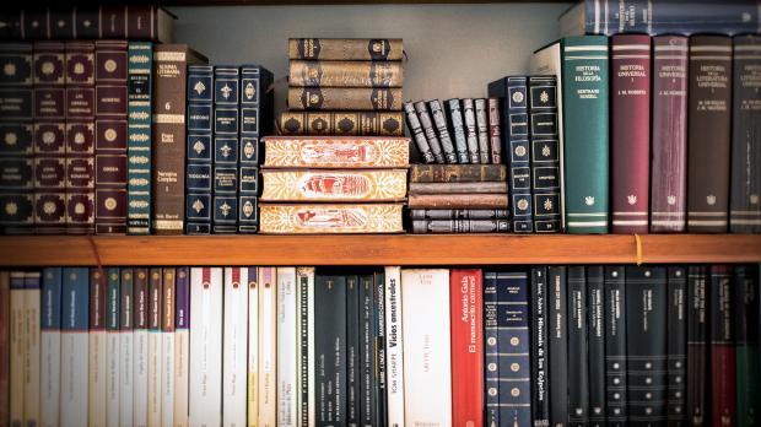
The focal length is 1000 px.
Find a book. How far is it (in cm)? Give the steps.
Position in the image: (668, 134)
Opposite edges: (668, 230), (670, 36)
Size in the image = √((670 - 668)² + (230 - 36)²) = 194 px
Actual size ≈ 21.3 cm
Distance from the camera = focal length × actual size / size in the image = 1000 × 21.3 / 194 = 109.8 cm
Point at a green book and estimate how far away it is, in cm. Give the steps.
Position in the image: (584, 131)
Opposite edges: (584, 36), (587, 232)
Size in the image = √((587 - 584)² + (232 - 36)²) = 196 px
Actual size ≈ 21.6 cm
Distance from the camera = focal length × actual size / size in the image = 1000 × 21.6 / 196 = 110.2 cm
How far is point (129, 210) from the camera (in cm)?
109.8
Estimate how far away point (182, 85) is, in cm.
110.8
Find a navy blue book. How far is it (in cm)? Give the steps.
Position in the image: (199, 150)
Opposite edges: (198, 233), (200, 65)
Size in the image = √((200 - 198)² + (233 - 65)²) = 168 px
Actual size ≈ 18.7 cm
Distance from the camera = focal length × actual size / size in the image = 1000 × 18.7 / 168 = 111.3 cm
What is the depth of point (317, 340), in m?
1.106
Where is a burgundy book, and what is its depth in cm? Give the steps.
Position in the image: (630, 130)
Opposite edges: (630, 34), (630, 231)
Size in the image = 231 - 34 = 197 px
Actual size ≈ 21.5 cm
Distance from the camera = focal length × actual size / size in the image = 1000 × 21.5 / 197 = 109.1 cm
